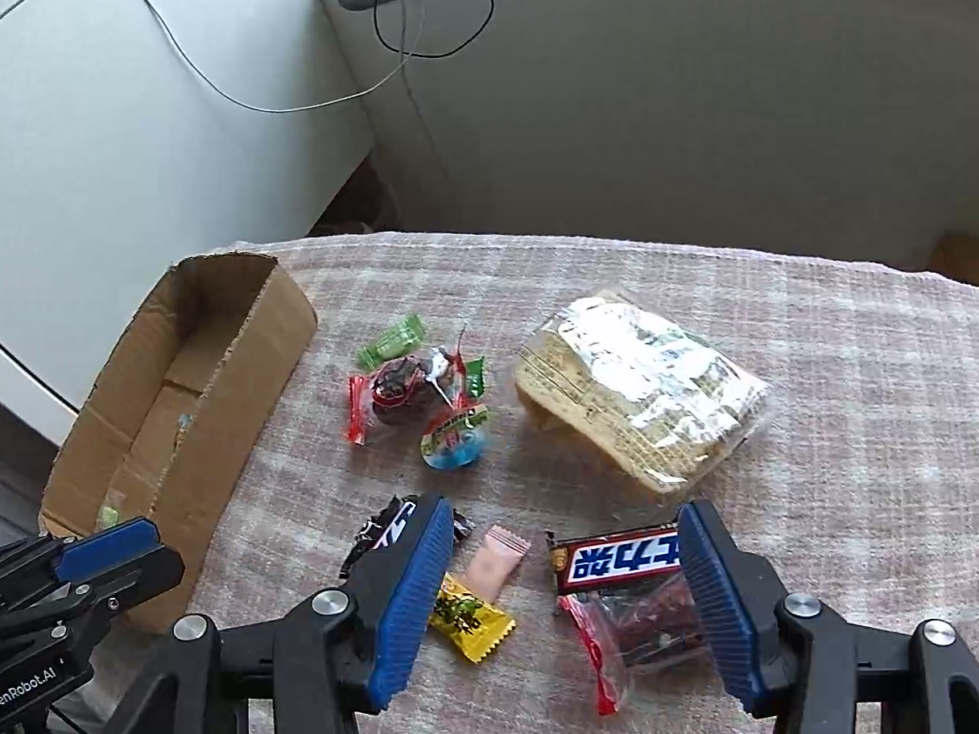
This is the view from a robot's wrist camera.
If the wrapped cake were turned to face the yellow candy near (469, 616), would it be facing to the left or right in the photo?
Options: left | right
=> left
With col = int(2 * x / width), which index would the wrapped cake get, column 0 or column 1?
Options: column 1 | column 0
=> column 1
When the red packet near (638, 625) is dragged toward the photo's centre, which side of it trails, right or left?
Options: right | left
=> right
